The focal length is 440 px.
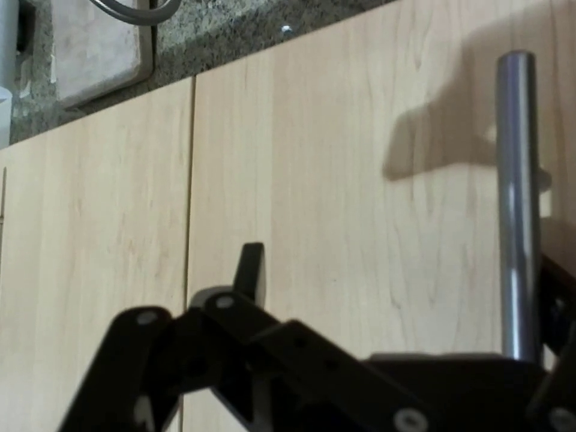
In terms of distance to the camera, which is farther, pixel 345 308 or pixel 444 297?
pixel 345 308

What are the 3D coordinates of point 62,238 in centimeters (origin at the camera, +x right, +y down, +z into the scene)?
(-21.0, 2.1, 42.0)

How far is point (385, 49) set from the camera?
0.689 ft

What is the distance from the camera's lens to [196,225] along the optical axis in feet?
0.951

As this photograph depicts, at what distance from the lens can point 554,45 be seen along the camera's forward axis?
0.167 m

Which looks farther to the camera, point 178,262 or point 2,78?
point 2,78

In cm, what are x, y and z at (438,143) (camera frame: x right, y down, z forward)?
(6.6, -3.2, 19.0)

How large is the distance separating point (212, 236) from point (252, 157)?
0.057 m

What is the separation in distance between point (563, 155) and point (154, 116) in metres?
0.268

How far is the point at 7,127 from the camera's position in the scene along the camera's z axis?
150.8 cm

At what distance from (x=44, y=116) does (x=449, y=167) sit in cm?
137.3

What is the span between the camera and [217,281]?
273 millimetres

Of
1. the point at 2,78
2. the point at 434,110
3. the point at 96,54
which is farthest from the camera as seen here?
the point at 2,78

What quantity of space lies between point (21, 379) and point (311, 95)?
43.5 centimetres

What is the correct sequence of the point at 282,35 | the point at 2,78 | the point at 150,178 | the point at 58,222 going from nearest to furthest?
1. the point at 150,178
2. the point at 58,222
3. the point at 282,35
4. the point at 2,78

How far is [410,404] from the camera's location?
72mm

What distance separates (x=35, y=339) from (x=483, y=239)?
1.452 ft

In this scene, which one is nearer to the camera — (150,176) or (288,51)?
(288,51)

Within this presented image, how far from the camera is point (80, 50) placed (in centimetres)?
104.6

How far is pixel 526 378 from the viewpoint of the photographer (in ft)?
0.291

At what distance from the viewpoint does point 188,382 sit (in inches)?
4.52

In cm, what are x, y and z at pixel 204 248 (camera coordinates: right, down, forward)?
(-5.3, 2.1, 28.3)

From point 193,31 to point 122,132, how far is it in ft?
1.790
